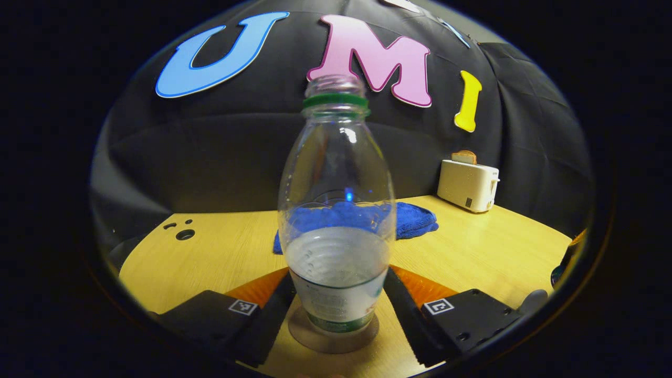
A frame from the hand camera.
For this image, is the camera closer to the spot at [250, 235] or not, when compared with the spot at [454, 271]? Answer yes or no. No
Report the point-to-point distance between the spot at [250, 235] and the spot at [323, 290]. Best guess: 0.235 meters.
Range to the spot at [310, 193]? It's about 0.081 meters away.
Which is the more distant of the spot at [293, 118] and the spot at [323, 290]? I'd go with the spot at [293, 118].
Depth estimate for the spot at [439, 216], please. Around 0.389 meters.
